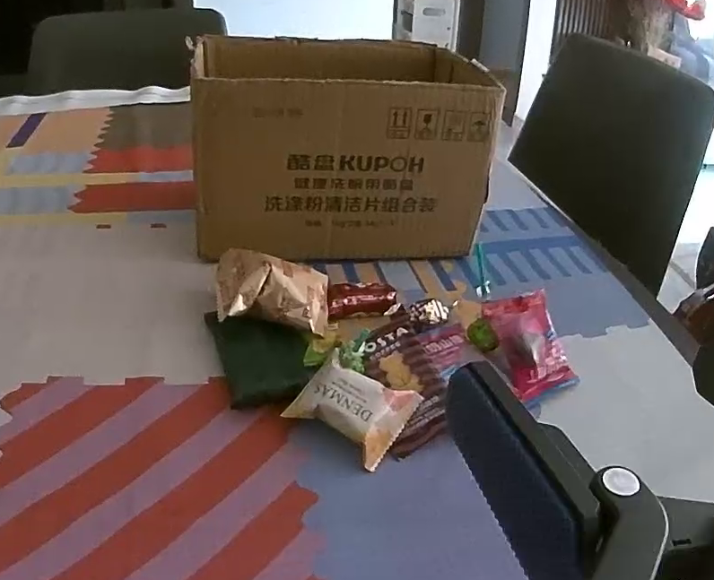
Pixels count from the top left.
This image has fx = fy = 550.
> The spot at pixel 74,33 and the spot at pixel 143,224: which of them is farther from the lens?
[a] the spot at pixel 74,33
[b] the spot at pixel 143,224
[a] the spot at pixel 74,33
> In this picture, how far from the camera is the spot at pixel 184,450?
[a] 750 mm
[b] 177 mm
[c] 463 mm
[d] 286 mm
[d] 286 mm
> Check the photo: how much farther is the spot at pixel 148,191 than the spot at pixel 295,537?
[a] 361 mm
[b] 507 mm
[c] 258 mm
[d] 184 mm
[c] 258 mm
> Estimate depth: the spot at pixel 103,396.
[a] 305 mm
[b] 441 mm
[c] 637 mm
[a] 305 mm
